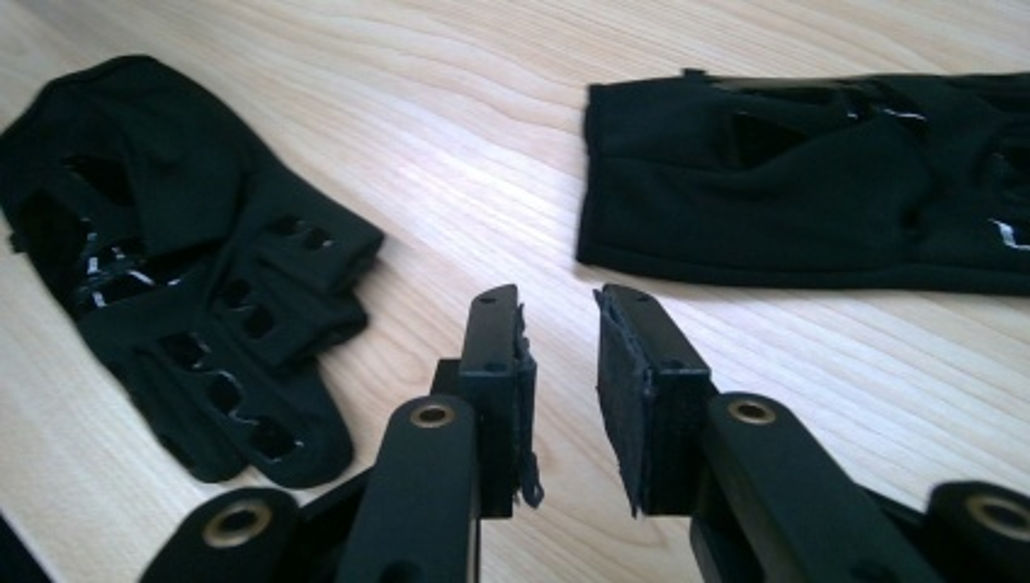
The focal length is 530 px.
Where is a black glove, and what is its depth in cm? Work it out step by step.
Position in the image: (202, 261)
Edge pixels: (106, 365), (295, 176)
Size in pixels = √((295 − 106)² + (365 − 176)²) = 267 px
Actual size ≈ 9.3 cm
Depth = focal length × actual size ÷ size in pixels = 530 × 9.3 ÷ 267 = 18.5 cm
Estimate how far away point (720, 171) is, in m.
0.187
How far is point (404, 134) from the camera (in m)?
0.231
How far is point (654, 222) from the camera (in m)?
0.184
